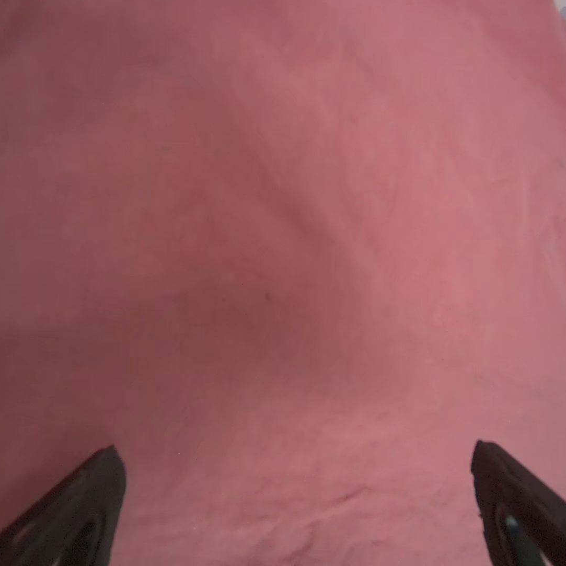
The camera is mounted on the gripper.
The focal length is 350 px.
**Question:** What planar nudge makes the fingers point straight at the cloth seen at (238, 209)?
(a) left 2 cm, down 5 cm
(b) left 2 cm, up 5 cm
(c) right 2 cm, up 5 cm
(d) right 2 cm, down 5 cm
**Answer:** b

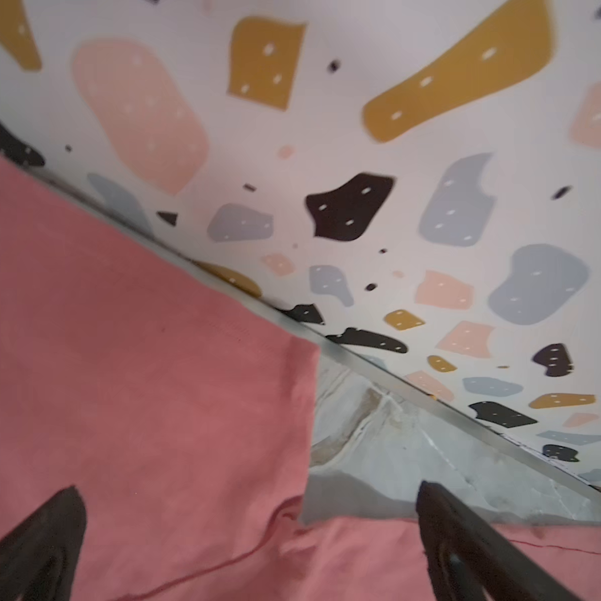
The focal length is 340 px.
**Question:** What planar nudge makes the fingers point straight at the cloth seen at (38, 361)?
(a) right 9 cm, up 1 cm
(b) left 9 cm, up 1 cm
**Answer:** b

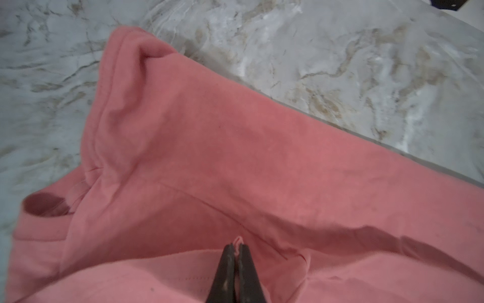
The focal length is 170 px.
**Question:** What planar nudge makes the fingers point straight at the cloth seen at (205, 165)?
(a) right 3 cm, up 1 cm
(b) left 3 cm, up 1 cm
**Answer:** b

